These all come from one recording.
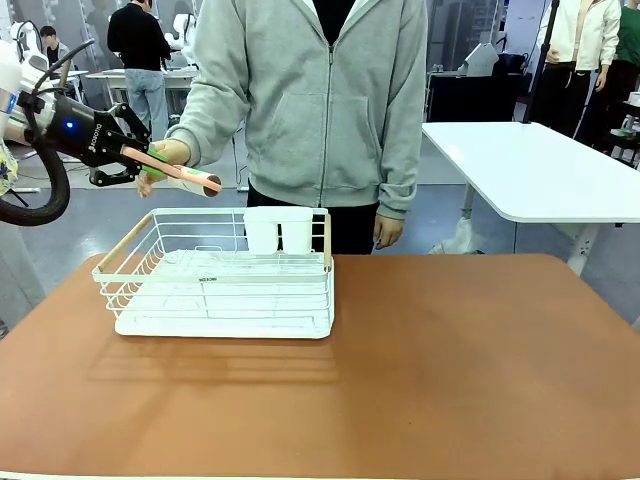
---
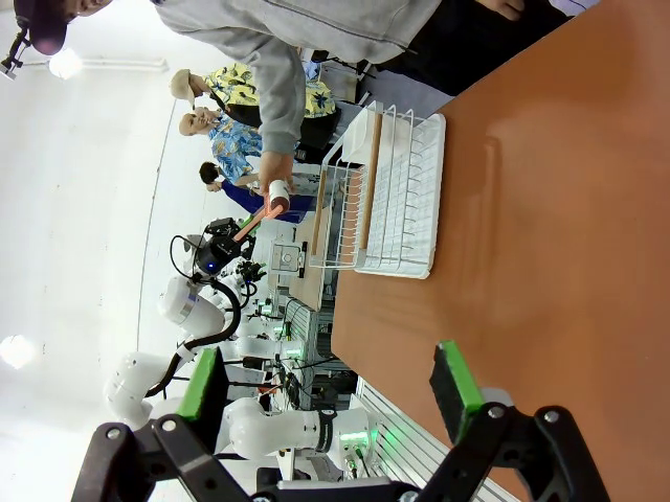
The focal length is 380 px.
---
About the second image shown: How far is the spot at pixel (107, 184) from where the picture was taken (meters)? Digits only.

3.25

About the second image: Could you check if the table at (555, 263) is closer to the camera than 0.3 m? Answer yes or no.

no

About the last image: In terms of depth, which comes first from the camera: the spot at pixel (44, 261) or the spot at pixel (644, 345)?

spot at pixel (644, 345)

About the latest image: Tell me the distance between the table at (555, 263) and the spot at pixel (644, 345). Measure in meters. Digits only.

0.16

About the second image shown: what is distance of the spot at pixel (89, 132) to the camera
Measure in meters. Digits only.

3.17

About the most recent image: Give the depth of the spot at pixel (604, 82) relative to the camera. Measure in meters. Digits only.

0.32

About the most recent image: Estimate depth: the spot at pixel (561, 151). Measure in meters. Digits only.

0.40

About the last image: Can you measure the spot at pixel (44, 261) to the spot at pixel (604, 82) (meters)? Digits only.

4.25

